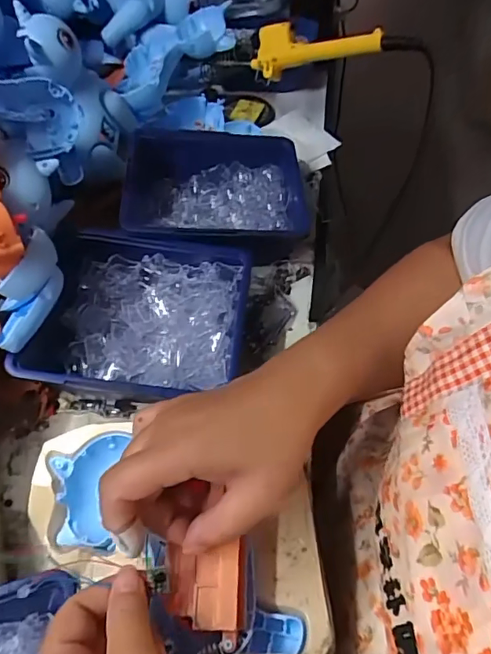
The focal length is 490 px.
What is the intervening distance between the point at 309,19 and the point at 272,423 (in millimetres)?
638

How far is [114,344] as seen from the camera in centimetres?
39.5

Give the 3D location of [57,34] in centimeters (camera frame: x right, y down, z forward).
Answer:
(-17.2, -26.7, 45.0)

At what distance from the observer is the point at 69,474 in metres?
0.336

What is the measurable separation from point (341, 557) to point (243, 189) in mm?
345

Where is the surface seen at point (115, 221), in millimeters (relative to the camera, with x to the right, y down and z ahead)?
(-139, -113, 527)

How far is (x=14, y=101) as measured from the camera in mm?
417

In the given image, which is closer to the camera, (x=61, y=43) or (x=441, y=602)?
(x=441, y=602)

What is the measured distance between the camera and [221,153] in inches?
20.13

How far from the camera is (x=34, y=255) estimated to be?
33.4 centimetres

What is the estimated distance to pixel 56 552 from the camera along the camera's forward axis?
324mm

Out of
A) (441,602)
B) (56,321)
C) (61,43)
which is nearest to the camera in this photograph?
(441,602)

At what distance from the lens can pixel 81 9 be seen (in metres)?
0.583

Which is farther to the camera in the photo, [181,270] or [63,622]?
[181,270]

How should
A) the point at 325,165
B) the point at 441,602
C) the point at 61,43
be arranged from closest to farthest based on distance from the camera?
the point at 441,602 < the point at 61,43 < the point at 325,165

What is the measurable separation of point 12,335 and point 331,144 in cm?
40.8

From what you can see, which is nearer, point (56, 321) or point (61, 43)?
point (56, 321)

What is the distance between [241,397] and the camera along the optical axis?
0.857 feet

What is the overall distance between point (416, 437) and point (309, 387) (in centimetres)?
6.0

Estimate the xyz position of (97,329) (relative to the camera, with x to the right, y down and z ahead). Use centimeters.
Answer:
(-12.1, 0.2, 40.4)

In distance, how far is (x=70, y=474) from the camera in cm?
33.7

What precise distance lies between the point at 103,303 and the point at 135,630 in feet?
0.855

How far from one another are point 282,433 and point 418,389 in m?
0.080
